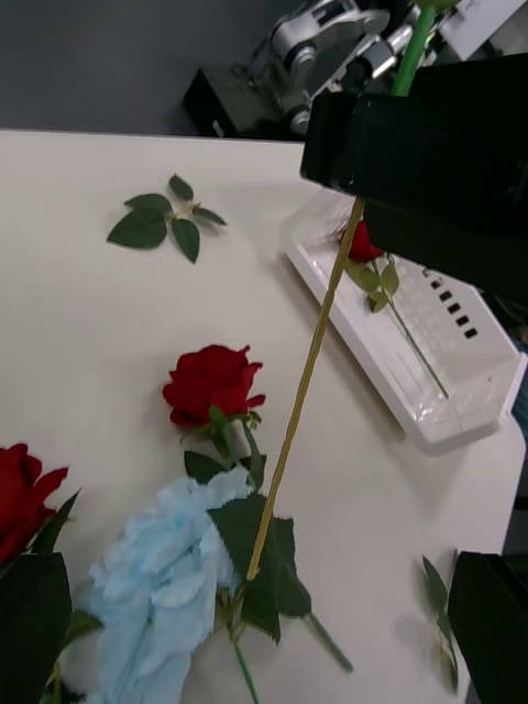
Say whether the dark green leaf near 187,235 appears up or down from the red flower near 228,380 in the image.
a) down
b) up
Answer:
b
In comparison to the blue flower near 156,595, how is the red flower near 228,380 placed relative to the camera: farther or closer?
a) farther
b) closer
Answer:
a
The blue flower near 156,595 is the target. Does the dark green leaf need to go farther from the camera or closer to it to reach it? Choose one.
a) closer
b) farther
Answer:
a
